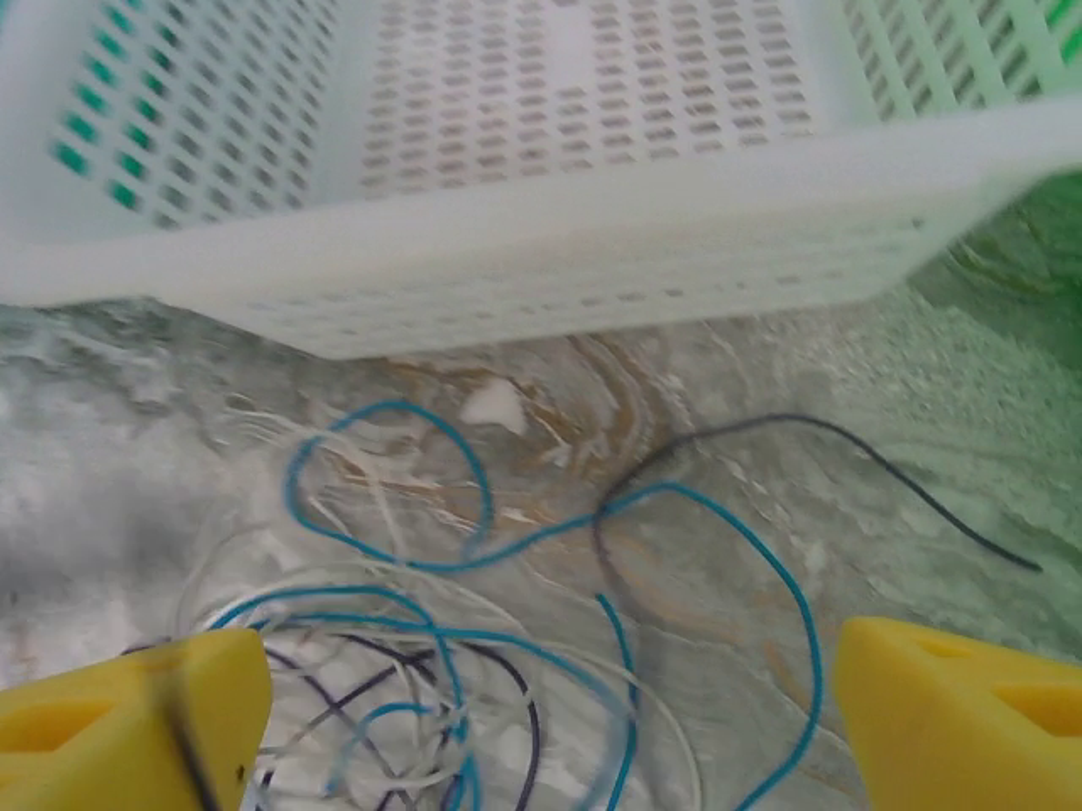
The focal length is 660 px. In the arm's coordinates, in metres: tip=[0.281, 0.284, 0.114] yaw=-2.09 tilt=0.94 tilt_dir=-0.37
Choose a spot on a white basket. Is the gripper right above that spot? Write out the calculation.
White basket: pixel (344, 178)
Going straight down, the gripper lands at: (621, 700)
Error right in the picture: about -0.094 m
Error up in the picture: about 0.191 m
Picture right, in the arm's axes = (cos(yaw), sin(yaw)) = (cos(-2.09), sin(-2.09)) = (-0.496, -0.868)
Picture up, in the arm's axes = (-sin(yaw), cos(yaw)) = (0.868, -0.496)
Move = error right * picture right + error up * picture up = -0.094 * (-0.496, -0.868) + 0.191 * (0.868, -0.496) = (0.212, -0.013) m
New position = tip + move = (0.281, 0.284) + (0.212, -0.013) = (0.493, 0.271) m
Distance to move = sqrt(0.212^2 + (-0.013)^2) = 0.212 m
Lined up (within 0.02 m)? 0.212 >= 0.02, so no
